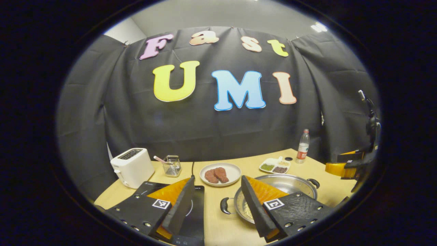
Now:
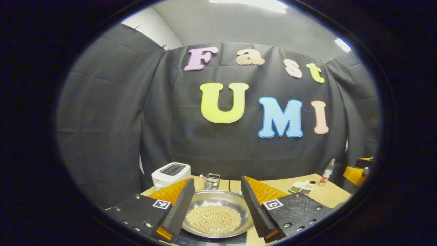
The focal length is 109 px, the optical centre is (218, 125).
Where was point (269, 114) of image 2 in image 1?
[224, 86]
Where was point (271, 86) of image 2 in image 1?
[226, 61]
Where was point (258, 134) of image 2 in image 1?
[214, 108]
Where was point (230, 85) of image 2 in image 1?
[181, 64]
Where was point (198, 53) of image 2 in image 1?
[154, 42]
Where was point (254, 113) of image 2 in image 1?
[208, 88]
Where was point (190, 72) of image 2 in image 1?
[145, 60]
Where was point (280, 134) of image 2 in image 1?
[239, 106]
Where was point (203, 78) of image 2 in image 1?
[157, 63]
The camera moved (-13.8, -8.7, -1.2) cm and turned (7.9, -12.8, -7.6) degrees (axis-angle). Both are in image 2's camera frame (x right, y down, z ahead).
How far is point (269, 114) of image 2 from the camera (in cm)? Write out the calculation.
In image 1: (224, 86)
Lens distortion: too large to triangulate
Depth by eye: about 70.3 cm
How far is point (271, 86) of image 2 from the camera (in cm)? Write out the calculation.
In image 1: (226, 61)
Lens distortion: too large to triangulate
Depth by eye: about 71.6 cm
